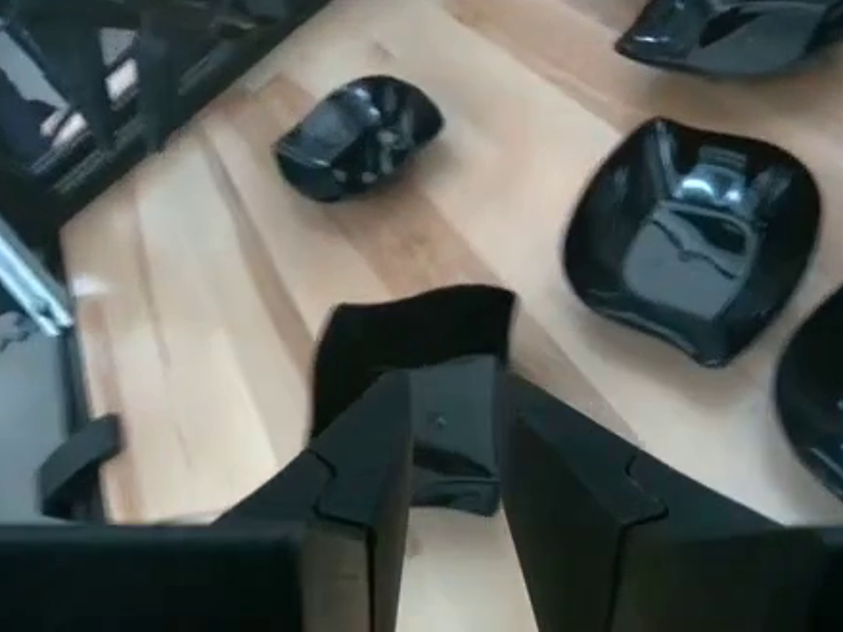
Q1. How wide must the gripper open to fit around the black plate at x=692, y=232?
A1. That'd be about 78 mm.

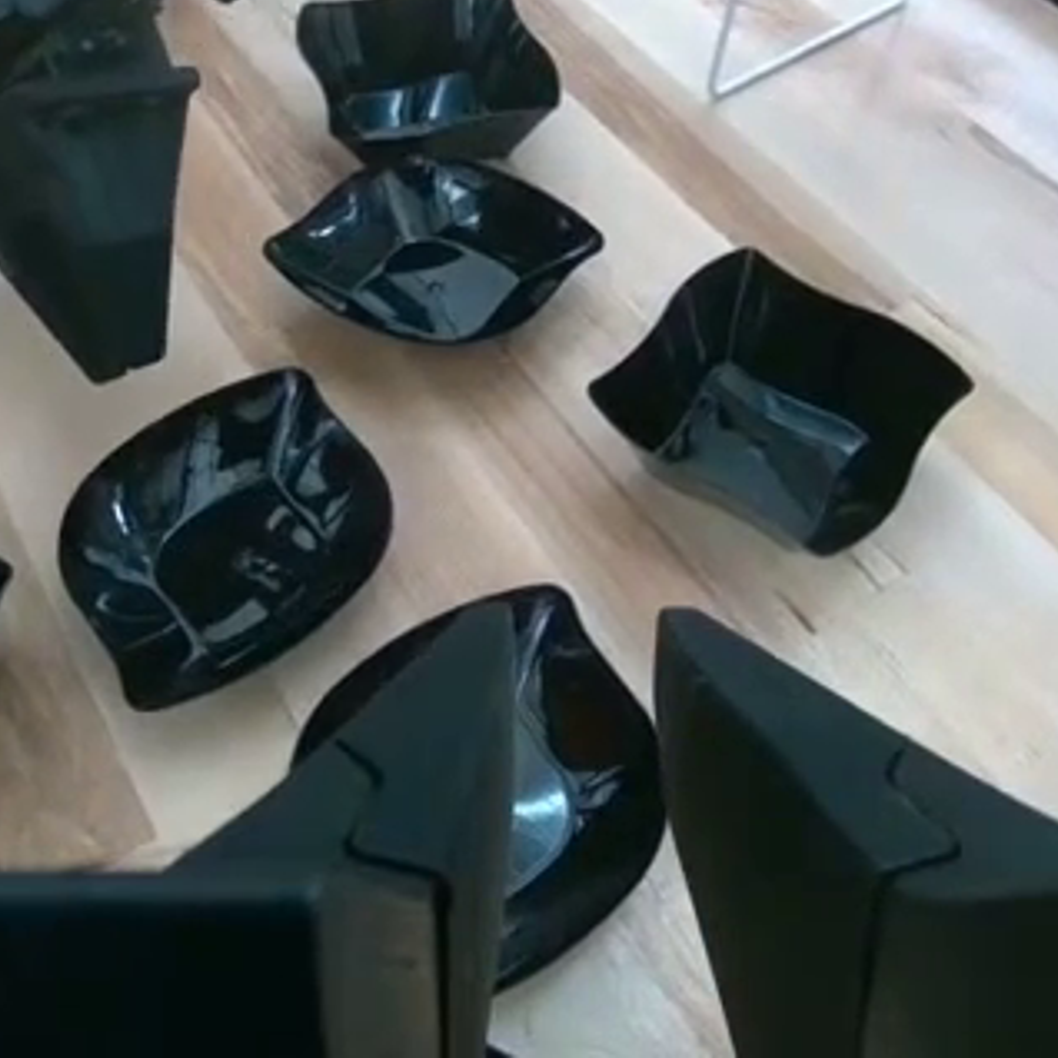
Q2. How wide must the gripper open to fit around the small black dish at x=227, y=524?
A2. That'd be about 86 mm.

